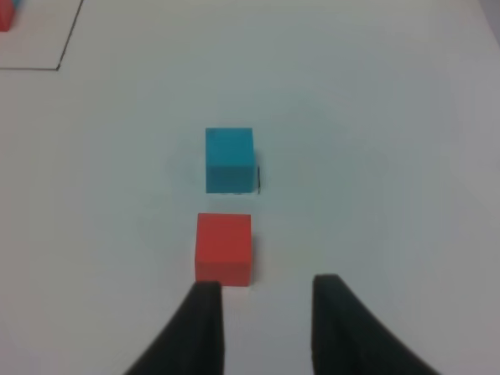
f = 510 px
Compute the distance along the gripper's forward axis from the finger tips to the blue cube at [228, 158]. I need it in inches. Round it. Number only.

11

